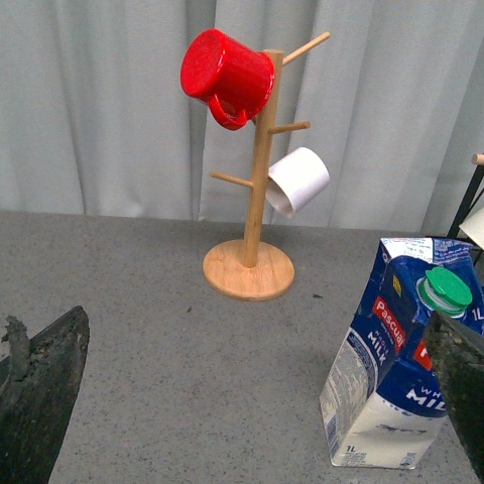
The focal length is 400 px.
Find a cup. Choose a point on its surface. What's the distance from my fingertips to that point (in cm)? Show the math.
Where the fingertips would meet: at (257, 321), depth ≈ 10.2 cm
Cup: at (298, 176), depth ≈ 49.5 cm
Ahead = object depth - fingertip depth = 49.5 - 10.2 = 39.3 cm
Right of the fingertips ≈ 9.1 cm
Down from the fingertips ≈ -10.6 cm
Straight-line distance = sqrt(ahead^2 + right^2 + down^2) = sqrt(39.3^2 + 9.1^2 + (-10.6)^2) = 41.7 cm
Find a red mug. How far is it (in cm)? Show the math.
Position in the image: (229, 76)
Edge pixels: (183, 59), (266, 101)
Size in the image = sqrt((266 - 183)^2 + (101 - 59)^2) = 93 px
Physical size ≈ 9.2 cm
Depth = focal length * physical size / size in the image = 400 * 9.2 / 93 = 39.6 cm
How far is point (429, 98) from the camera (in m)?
0.573
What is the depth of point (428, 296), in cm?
25.6
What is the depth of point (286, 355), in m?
0.455
